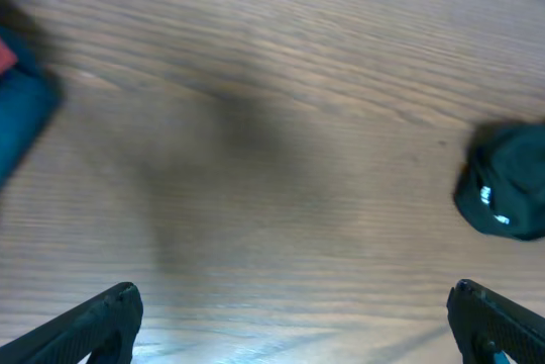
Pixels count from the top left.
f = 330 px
the dark fabric @ [537, 186] forward offset from the gripper tips along the tool axis (centimetres) = 20.5
lateral correction for the dark fabric @ [537, 186] (centimetres; positive means right) = 22.9
